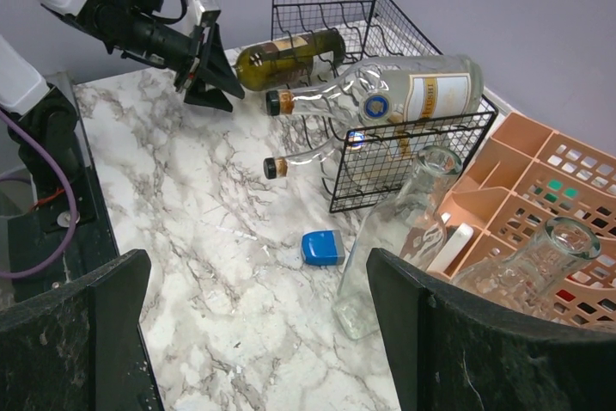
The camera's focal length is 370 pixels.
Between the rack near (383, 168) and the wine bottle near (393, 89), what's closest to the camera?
The wine bottle.

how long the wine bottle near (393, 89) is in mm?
253 mm.

